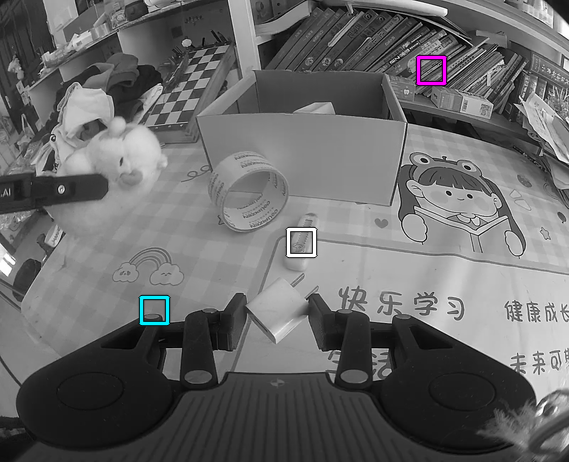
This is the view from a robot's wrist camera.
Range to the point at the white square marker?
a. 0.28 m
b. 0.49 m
a
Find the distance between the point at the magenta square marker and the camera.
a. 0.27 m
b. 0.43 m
b
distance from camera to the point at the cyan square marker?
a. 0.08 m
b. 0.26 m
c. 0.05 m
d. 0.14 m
b
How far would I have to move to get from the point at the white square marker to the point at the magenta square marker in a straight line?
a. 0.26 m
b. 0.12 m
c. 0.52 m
c
